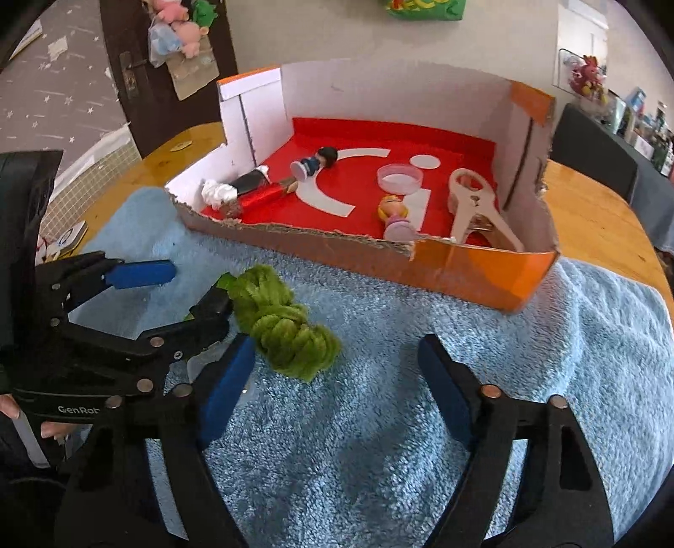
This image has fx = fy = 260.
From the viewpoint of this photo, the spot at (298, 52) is 1026 millimeters away.
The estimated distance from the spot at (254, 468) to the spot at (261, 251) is 144 millimeters.
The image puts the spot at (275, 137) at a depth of 292 millimeters.
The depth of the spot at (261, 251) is 187 millimeters.
